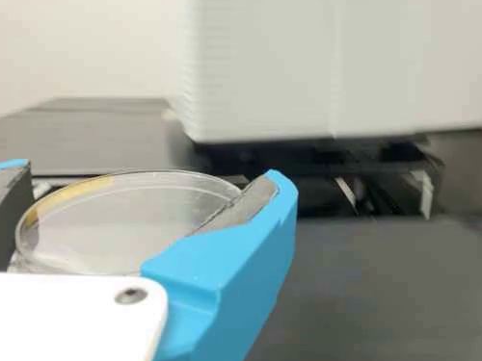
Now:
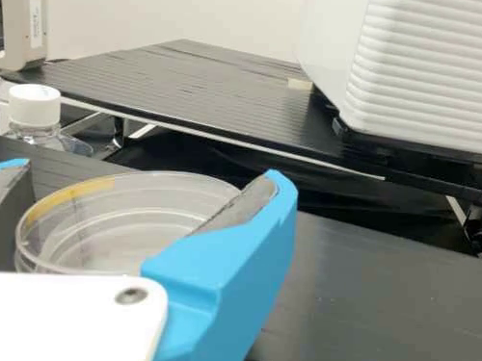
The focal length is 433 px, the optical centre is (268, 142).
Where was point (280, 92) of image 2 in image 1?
[157, 125]
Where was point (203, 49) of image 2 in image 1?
[81, 102]
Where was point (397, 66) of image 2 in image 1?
[219, 79]
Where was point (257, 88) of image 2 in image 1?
[134, 127]
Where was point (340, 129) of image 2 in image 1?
[194, 145]
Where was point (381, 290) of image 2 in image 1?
hidden
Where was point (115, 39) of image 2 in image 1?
out of view
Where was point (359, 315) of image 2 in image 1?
hidden
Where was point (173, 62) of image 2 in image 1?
[43, 121]
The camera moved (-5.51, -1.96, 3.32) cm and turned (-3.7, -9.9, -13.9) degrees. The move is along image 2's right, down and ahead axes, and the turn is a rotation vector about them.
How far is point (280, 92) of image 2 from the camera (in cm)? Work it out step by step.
Same point in image 1: (157, 125)
Lens distortion: small
With the camera's turn undone = (157, 125) rotated by (3.7, 9.9, 13.9) degrees = (243, 81)
Disparity in x = 243 − 280 = -37 px
Pixels from centre = 243 − 268 = -25 px
Depth = (focal length × move right − pixels from centre × move ahead) / disparity = (433 × (-5.51) − (-25) × 3.32) / (-37) = (-2385.83 − (-83)) / (-37) = -2302.83 / (-37) = 62.2 cm
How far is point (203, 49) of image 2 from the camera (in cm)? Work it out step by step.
Same point in image 1: (81, 102)
Lens distortion: small
With the camera's turn undone = (81, 102) rotated by (3.7, 9.9, 13.9) degrees = (180, 43)
Disparity in x = 180 − 203 = -23 px
Pixels from centre = 180 − 268 = -88 px
Depth = (focal length × move right − pixels from centre × move ahead) / disparity = (433 × (-5.51) − (-88) × 3.32) / (-23) = (-2385.83 − (-292.16)) / (-23) = -2093.67 / (-23) = 91.0 cm
